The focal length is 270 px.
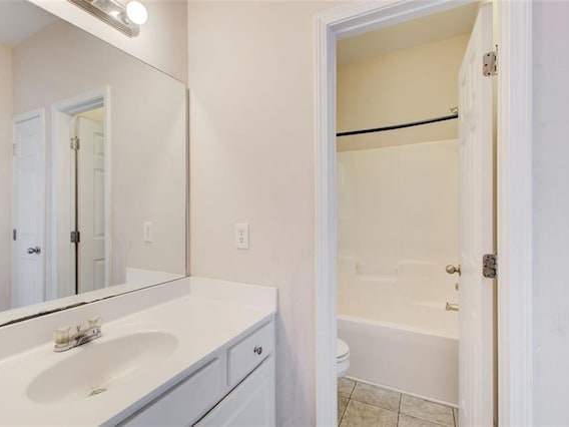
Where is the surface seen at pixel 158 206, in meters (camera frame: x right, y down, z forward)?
(-0.62, -0.03, 1.34)

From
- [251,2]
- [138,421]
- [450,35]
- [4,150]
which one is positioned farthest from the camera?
[450,35]

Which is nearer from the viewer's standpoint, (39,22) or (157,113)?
(39,22)

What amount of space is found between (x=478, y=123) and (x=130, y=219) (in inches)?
59.2

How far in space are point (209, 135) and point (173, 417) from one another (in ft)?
3.73

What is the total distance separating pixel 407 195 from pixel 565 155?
157 cm

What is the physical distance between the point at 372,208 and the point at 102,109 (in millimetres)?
2127

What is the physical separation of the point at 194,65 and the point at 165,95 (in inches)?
9.2

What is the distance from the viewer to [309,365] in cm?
114

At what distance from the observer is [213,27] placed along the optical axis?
4.45 ft

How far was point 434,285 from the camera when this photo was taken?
89.9 inches

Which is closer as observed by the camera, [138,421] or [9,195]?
[138,421]

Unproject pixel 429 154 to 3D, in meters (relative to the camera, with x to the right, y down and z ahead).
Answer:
(1.21, -0.49, 2.27)

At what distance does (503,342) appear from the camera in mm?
879

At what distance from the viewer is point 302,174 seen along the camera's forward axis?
114 cm

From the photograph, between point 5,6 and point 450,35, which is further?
point 450,35

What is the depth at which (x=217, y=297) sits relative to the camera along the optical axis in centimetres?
134

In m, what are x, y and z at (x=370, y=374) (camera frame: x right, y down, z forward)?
(0.61, 1.15, 1.94)

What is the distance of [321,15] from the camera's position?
109 cm

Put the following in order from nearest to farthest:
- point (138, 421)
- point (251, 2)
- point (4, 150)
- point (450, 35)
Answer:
point (138, 421), point (4, 150), point (251, 2), point (450, 35)

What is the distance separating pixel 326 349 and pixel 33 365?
0.95 metres

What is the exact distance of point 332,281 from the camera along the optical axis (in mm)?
1109

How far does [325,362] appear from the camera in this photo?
3.60 ft
